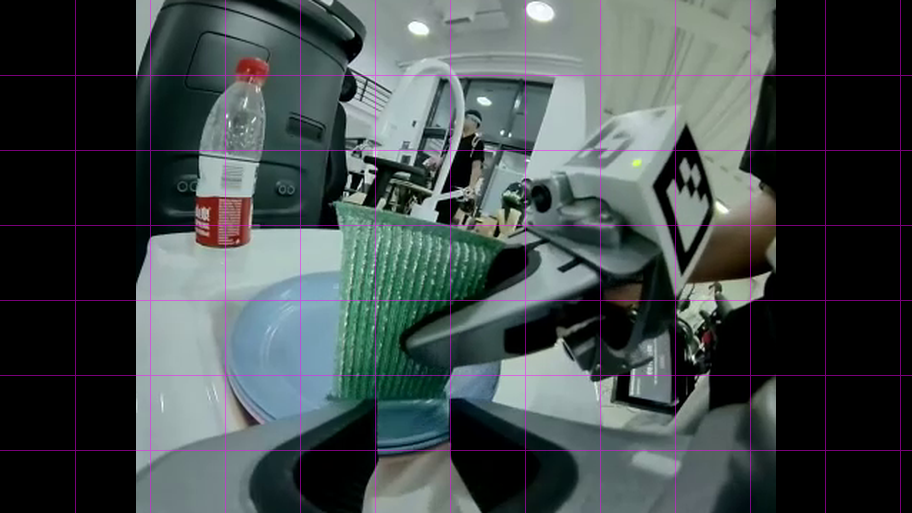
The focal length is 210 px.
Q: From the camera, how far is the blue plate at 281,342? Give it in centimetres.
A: 13.7 cm.
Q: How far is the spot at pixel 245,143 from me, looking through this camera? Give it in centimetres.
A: 13.9 cm.
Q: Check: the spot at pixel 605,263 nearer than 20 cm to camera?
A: Yes.
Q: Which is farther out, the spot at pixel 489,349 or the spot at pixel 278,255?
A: The spot at pixel 278,255.
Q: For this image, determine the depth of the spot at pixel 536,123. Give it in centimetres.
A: 479.4 cm.
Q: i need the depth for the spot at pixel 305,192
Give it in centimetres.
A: 50.5 cm.
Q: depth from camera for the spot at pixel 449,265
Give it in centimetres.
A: 12.6 cm.
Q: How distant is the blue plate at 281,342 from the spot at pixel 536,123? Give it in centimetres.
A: 602.3 cm.
